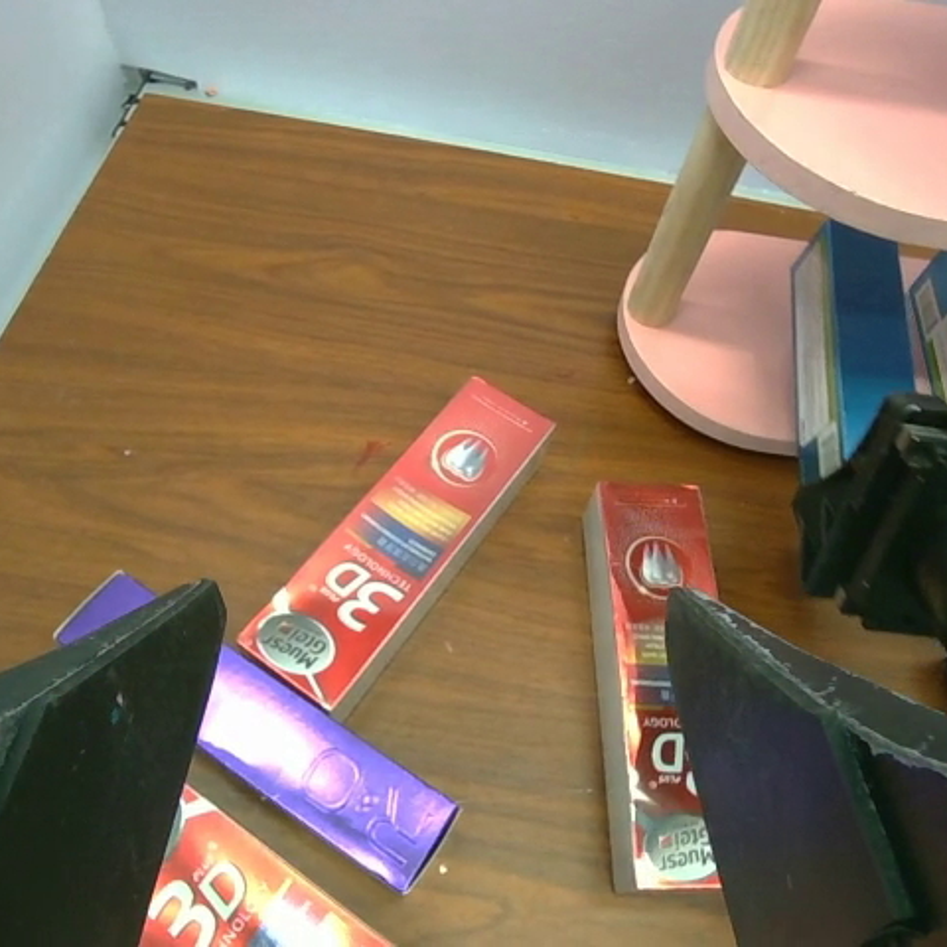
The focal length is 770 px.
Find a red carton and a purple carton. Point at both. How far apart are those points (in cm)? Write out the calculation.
Red carton: at (350, 606), depth ≈ 36.0 cm
Purple carton: at (367, 807), depth ≈ 30.8 cm
Gap in the image plane ≈ 7.4 cm
Depth gap = 36.0 - 30.8 = 5.2 cm
Straight-line distance = √(gap in the image plane² + depth gap²) = √(7.4² + 5.2²) = 9.0 cm
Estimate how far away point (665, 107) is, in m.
0.59
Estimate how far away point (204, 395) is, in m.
0.46
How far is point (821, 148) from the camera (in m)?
0.33
